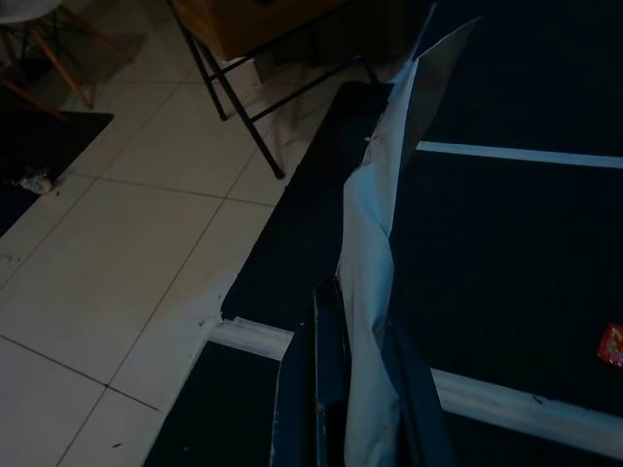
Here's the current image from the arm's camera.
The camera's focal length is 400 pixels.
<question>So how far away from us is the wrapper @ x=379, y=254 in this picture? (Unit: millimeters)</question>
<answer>74 mm</answer>
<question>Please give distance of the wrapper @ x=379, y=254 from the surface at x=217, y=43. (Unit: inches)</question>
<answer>33.7 in</answer>
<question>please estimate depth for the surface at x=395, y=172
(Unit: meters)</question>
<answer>0.084 m</answer>
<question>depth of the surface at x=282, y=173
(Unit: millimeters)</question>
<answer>1185 mm</answer>
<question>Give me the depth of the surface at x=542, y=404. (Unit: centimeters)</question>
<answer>67.7 cm</answer>
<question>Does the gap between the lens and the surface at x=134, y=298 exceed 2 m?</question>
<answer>no</answer>
